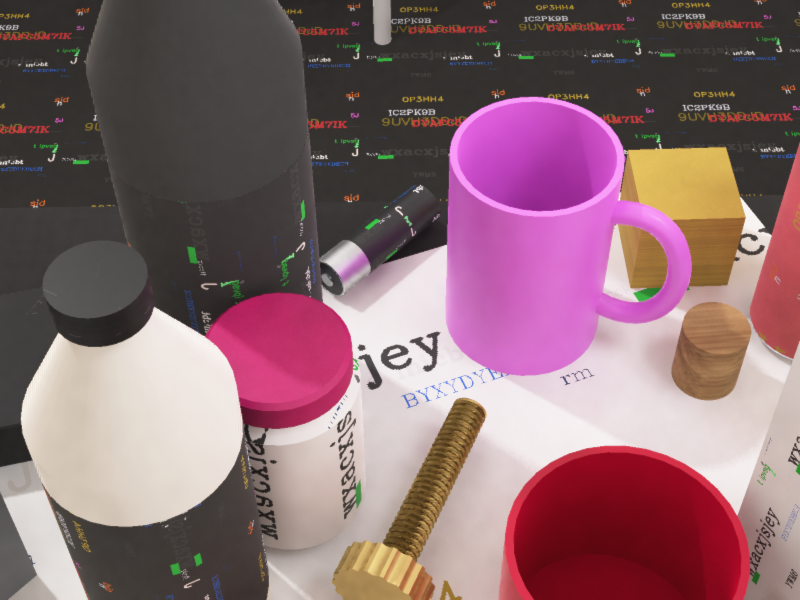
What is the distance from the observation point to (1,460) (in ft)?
1.855

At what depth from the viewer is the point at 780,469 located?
0.449 m

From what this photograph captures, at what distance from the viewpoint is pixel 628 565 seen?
0.531 m

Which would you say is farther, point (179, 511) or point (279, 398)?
point (279, 398)

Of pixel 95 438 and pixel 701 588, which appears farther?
pixel 701 588

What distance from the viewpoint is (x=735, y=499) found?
0.556 m

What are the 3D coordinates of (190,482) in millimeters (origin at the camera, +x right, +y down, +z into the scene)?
(-66, 57, 409)

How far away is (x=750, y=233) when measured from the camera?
2.156 feet

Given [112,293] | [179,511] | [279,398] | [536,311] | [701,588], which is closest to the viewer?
[112,293]

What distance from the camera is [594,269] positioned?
561 mm

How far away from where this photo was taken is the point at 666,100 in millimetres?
2036

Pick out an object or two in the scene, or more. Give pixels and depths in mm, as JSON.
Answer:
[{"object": "mug", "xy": [542, 259], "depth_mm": 540}, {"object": "bolt", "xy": [414, 519], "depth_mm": 521}]

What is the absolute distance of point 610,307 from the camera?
589mm

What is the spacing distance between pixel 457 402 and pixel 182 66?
0.205 metres

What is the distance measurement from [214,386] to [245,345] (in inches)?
2.81

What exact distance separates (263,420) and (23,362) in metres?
0.155

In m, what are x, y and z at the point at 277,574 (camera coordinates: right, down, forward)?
(-0.050, 0.112, 0.535)

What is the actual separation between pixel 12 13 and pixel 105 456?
6.422 ft
